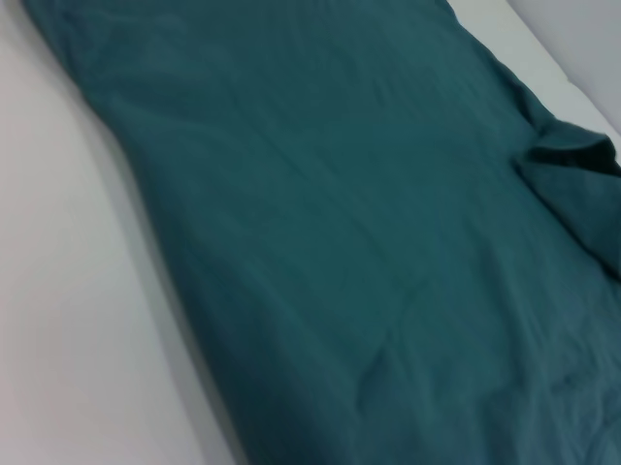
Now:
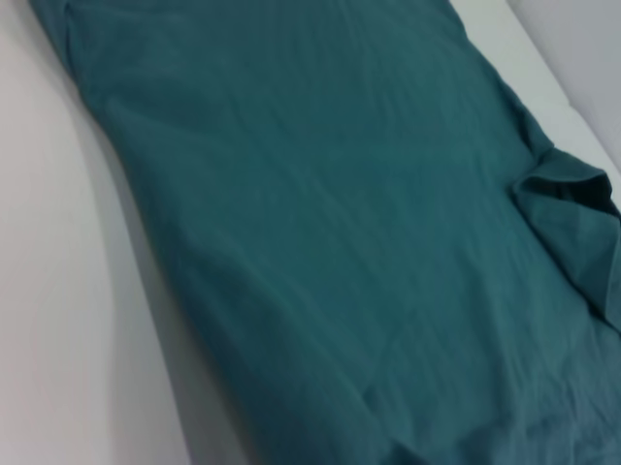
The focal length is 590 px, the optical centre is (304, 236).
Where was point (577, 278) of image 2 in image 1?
[589, 242]
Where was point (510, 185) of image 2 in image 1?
[514, 157]
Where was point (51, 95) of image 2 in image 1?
[55, 95]
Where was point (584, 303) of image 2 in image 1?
[598, 265]
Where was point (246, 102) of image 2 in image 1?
[243, 91]
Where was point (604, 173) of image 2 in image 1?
[607, 138]
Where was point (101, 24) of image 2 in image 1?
[96, 28]
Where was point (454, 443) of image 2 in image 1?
[476, 400]
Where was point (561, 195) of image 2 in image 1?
[565, 162]
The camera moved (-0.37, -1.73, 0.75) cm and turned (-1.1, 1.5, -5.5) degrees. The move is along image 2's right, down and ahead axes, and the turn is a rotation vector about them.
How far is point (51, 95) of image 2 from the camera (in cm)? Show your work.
Match in image 1: (55, 95)
Lens distortion: small
Without the rotation = (55, 95) rotated by (1.1, -1.5, 5.5) degrees = (51, 57)
Shift in y = 57 - 95 = -38 px
Pixels from centre = 57 - 236 = -179 px
Depth = (focal length * move down - pixels from centre * move ahead) / shift = (590 * (-1.73) - (-179) * 0.75) / (-38) = (-1020.7 - (-134.25)) / (-38) = -886.45 / (-38) = 23.3 cm
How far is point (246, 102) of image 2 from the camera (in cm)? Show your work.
Match in image 1: (243, 91)
Lens distortion: small
Without the rotation = (243, 91) rotated by (1.1, -1.5, 5.5) degrees = (242, 73)
Shift in y = 73 - 102 = -29 px
Pixels from centre = 73 - 236 = -163 px
Depth = (focal length * move down - pixels from centre * move ahead) / shift = (590 * (-1.73) - (-163) * 0.75) / (-29) = (-1020.7 - (-122.25)) / (-29) = -898.45 / (-29) = 31.0 cm
